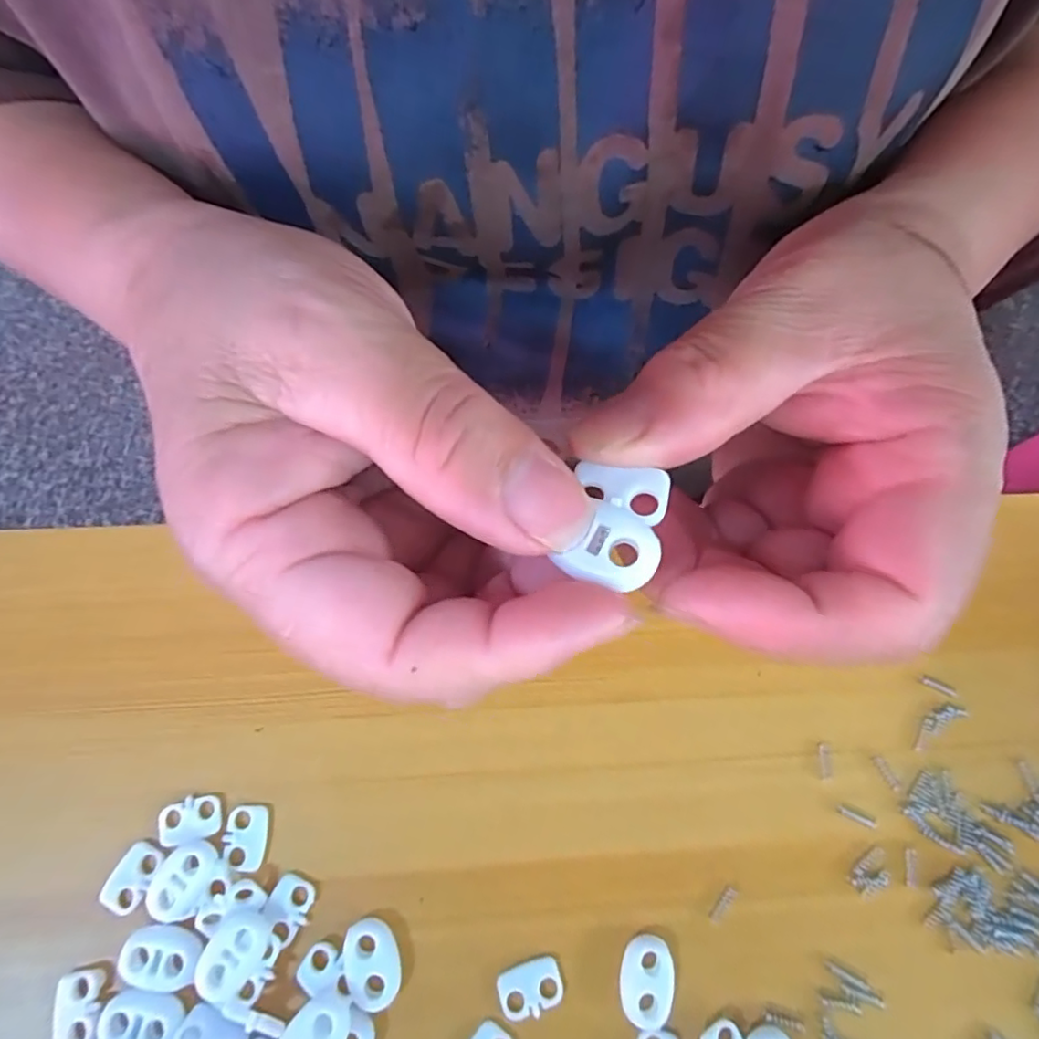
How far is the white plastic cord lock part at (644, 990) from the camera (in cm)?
17.3
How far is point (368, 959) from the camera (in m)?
0.169
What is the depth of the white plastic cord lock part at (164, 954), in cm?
16.7
